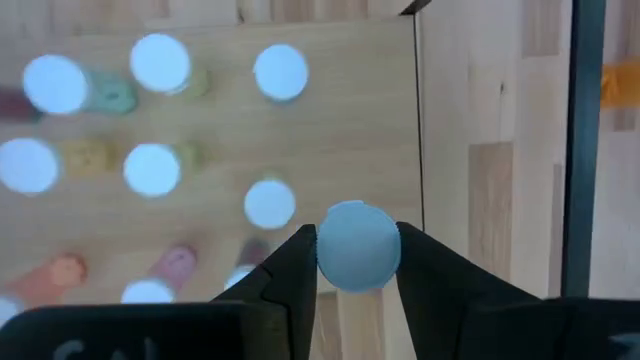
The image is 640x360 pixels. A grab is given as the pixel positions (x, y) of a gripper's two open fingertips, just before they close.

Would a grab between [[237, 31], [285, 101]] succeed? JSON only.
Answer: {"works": false, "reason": "misses"}

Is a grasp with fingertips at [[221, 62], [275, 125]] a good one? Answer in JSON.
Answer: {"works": false, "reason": "finger_hits_object"}

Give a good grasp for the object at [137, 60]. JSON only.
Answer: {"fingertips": [[160, 112], [200, 34]]}

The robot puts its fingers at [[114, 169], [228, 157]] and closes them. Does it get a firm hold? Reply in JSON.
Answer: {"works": true}

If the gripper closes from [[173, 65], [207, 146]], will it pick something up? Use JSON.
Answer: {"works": false, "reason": "finger_hits_object"}

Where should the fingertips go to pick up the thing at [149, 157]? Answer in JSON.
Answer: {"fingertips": [[156, 123], [188, 201]]}

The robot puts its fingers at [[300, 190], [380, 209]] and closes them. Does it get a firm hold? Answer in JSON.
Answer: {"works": false, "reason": "finger_hits_object"}

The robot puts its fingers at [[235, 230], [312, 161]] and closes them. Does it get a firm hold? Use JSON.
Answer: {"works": true}

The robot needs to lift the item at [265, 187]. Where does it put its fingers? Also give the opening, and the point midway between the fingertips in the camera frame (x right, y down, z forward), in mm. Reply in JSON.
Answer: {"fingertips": [[232, 188], [310, 196]], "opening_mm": 47, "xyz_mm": [-31, 6, 198]}

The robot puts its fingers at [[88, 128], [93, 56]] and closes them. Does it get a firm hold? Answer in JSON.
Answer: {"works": true}

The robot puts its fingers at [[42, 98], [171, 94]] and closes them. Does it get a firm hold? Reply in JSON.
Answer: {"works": false, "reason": "blocked"}

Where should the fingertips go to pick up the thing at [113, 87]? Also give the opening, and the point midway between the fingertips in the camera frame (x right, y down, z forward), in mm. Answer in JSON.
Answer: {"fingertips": [[88, 136], [96, 48]], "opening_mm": 48, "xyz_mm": [-127, -50, 177]}

